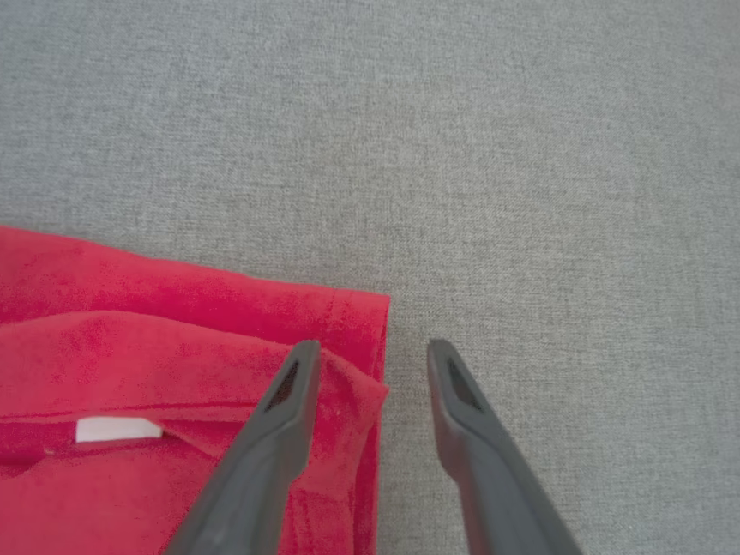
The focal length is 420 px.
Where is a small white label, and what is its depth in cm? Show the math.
Position in the image: (117, 429)
Endpoints: (76, 430), (157, 425)
Span in pixels = √((157 - 76)² + (430 - 425)²) = 81 px
Actual span ≈ 2.5 cm
Depth = focal length × actual span / span in pixels = 420 × 2.5 / 81 = 13.0 cm
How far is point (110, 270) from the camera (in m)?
0.14
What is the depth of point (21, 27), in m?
0.16
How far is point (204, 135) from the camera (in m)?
0.16
